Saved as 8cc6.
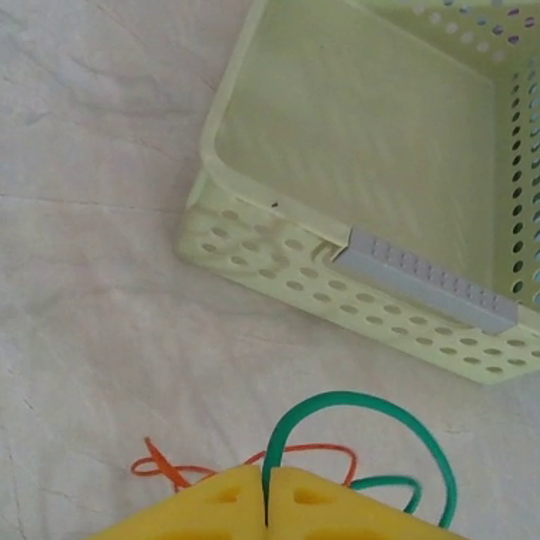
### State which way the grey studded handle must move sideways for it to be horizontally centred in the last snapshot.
left

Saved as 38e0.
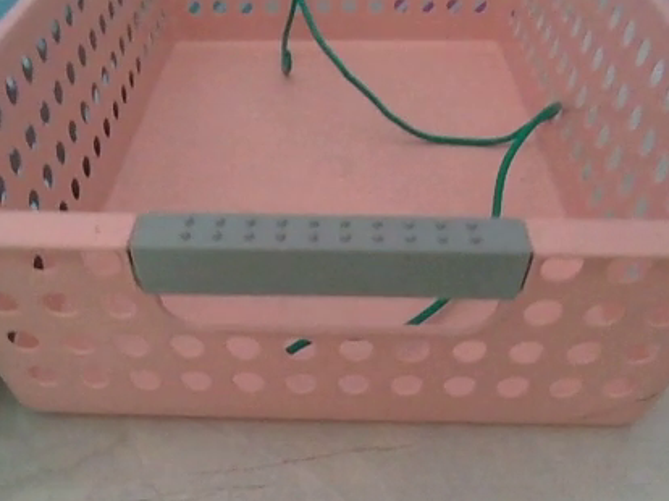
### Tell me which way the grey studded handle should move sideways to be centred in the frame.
right

